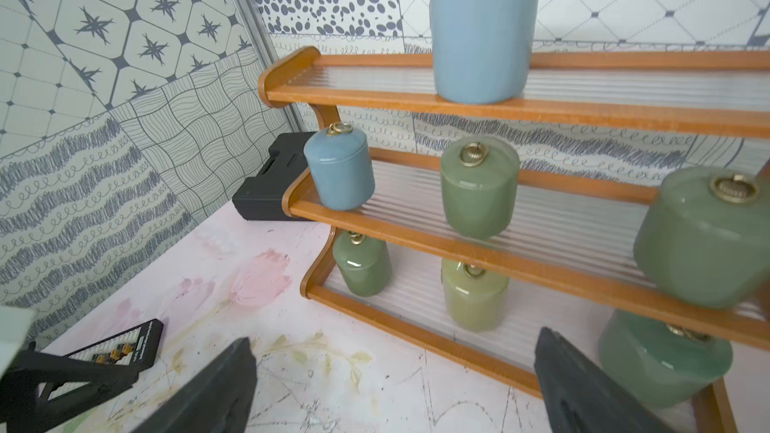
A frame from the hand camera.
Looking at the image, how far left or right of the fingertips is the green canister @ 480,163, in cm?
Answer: Right: 8 centimeters.
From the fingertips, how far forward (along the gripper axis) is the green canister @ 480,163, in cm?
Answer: ~18 centimeters.
